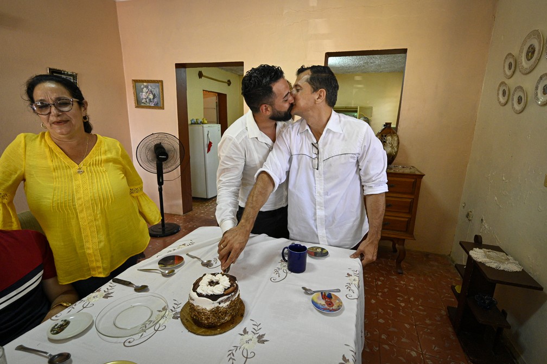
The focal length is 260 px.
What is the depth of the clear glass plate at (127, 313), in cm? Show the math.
Opposite edges: (95, 328), (168, 303)
Real size ≈ 25.7 cm
Size in the image = √((168 - 95)² + (328 - 303)²) = 77 px
Depth = focal length × real size / size in the image = 260 × 25.7 / 77 = 86.8 cm
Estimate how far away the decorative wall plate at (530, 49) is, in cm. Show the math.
Opposite edges: (539, 30), (521, 73)
Real size ≈ 34.6 cm
Size in the image = √((539 - 521)² + (73 - 30)²) = 47 px
Depth = focal length × real size / size in the image = 260 × 34.6 / 47 = 191.4 cm
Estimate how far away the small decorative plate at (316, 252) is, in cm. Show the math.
Opposite edges: (307, 252), (328, 252)
Real size ≈ 10.6 cm
Size in the image = 328 - 307 = 21 px
Depth = focal length × real size / size in the image = 260 × 10.6 / 21 = 131.2 cm
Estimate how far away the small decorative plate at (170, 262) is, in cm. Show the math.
Opposite edges: (158, 265), (183, 258)
Real size ≈ 12.4 cm
Size in the image = √((183 - 158)² + (265 - 258)²) = 26 px
Depth = focal length × real size / size in the image = 260 × 12.4 / 26 = 124.0 cm
